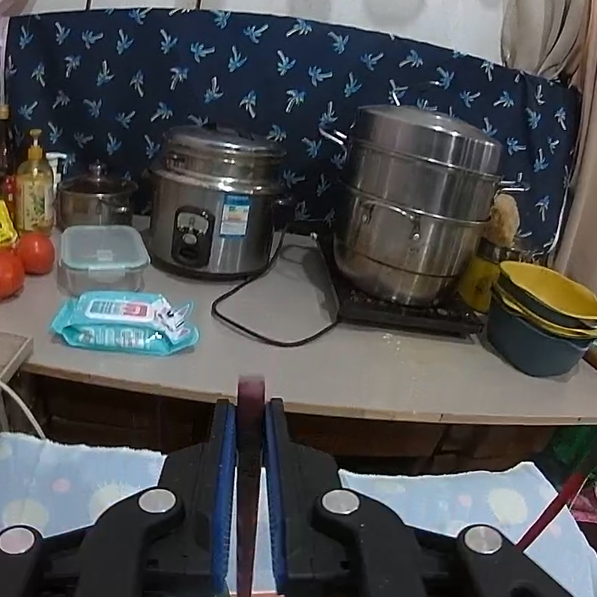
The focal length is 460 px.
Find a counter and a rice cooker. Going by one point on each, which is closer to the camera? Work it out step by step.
Counter: at (323, 375), depth ≈ 63.3 cm
Rice cooker: at (219, 214), depth ≈ 78.1 cm
Depths: 63.3 < 78.1
Answer: counter
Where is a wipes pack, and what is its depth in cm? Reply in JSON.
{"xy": [121, 323], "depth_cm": 60.5}
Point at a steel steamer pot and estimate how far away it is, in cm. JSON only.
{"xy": [421, 218], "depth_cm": 69.3}
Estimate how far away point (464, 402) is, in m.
0.613
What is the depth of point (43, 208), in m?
0.884
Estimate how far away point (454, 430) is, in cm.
76.8
